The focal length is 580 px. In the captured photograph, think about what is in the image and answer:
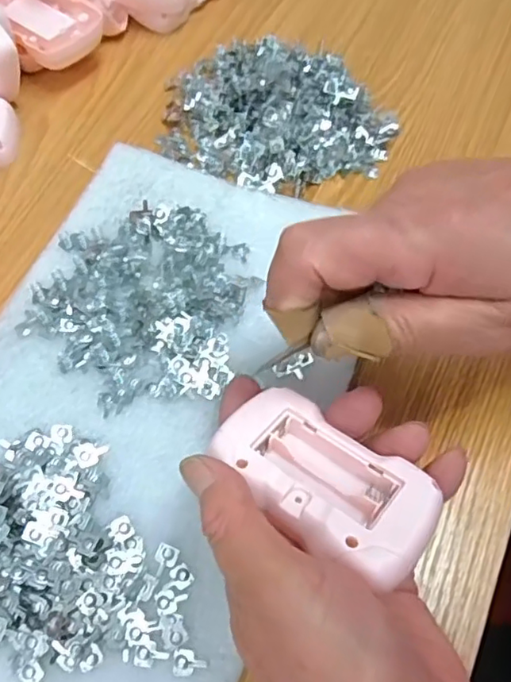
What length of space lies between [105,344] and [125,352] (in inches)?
0.49

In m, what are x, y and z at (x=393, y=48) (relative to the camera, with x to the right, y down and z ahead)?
(0.097, -0.208, 0.452)

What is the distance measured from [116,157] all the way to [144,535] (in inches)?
9.48

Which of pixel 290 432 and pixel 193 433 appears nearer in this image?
pixel 290 432

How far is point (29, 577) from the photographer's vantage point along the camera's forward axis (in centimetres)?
23.3

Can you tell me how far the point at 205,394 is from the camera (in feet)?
0.935

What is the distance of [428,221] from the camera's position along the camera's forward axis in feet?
0.647

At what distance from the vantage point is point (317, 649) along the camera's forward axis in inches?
6.45

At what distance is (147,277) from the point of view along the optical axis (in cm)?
31.7

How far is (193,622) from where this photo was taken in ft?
0.757

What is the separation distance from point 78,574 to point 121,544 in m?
0.022

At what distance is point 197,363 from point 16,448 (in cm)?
9.8

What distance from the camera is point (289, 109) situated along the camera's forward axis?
1.230ft

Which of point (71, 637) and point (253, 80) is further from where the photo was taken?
point (253, 80)

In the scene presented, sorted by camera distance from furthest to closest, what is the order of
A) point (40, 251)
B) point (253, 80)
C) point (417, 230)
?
1. point (253, 80)
2. point (40, 251)
3. point (417, 230)

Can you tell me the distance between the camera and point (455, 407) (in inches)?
11.63

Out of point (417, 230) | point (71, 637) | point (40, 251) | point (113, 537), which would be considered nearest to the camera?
point (417, 230)

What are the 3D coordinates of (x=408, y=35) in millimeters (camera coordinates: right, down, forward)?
(110, -222, 462)

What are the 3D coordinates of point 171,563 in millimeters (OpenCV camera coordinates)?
(-37, 97, 242)

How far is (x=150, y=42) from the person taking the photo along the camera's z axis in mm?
448

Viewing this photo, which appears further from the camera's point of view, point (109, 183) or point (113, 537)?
point (109, 183)

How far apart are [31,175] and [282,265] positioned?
0.814ft

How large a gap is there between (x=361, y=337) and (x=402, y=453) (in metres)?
0.051
